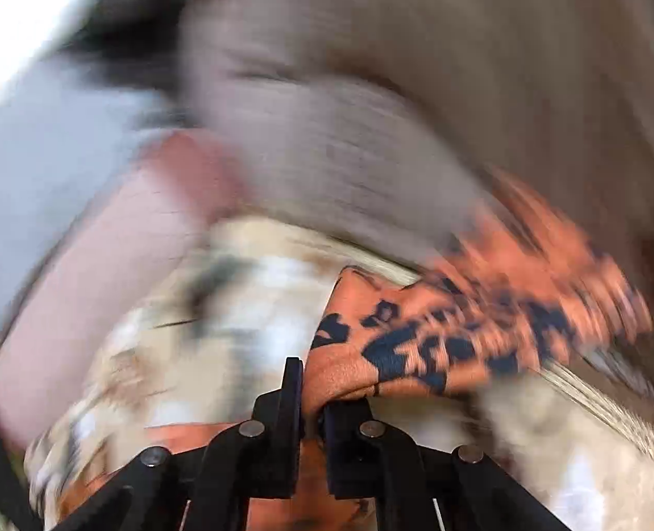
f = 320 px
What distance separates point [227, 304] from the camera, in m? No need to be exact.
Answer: About 0.36 m from the camera.
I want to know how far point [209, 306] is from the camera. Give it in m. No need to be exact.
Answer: About 0.37 m.
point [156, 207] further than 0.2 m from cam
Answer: Yes
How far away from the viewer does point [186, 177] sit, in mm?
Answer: 434 mm.
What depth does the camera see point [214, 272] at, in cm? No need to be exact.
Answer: About 41 cm.
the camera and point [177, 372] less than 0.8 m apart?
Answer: Yes
